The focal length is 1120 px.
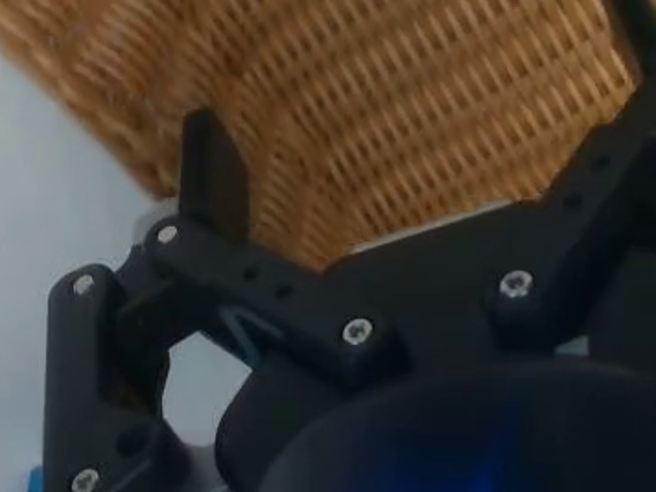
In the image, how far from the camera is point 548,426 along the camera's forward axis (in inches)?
4.52

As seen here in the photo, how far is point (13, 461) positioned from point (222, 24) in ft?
0.798

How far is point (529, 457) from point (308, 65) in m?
0.268

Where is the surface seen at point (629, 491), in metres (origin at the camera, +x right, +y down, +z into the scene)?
(0.029, 0.023, 0.110)

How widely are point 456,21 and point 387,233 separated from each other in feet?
0.288

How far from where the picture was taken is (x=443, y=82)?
14.80 inches

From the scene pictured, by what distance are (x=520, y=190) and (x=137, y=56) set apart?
0.502 ft

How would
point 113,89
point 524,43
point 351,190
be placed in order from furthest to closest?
point 351,190 > point 524,43 > point 113,89

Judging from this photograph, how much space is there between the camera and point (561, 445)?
0.371 ft

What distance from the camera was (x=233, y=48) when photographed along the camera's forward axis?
1.176 ft

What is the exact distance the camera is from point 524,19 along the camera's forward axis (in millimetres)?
365

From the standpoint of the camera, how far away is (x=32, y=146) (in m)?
0.391

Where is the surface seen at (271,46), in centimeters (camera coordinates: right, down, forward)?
(-1.8, -6.5, 36.1)

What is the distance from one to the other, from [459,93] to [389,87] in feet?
0.079

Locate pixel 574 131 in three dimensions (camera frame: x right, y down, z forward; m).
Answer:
(0.085, -0.040, 0.393)

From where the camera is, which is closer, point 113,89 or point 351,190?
point 113,89

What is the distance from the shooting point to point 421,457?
115mm

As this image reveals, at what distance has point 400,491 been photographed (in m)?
0.113

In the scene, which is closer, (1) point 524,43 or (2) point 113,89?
(2) point 113,89

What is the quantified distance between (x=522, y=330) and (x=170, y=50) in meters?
0.229

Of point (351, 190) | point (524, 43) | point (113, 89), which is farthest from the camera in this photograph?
point (351, 190)

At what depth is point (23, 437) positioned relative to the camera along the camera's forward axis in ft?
1.594
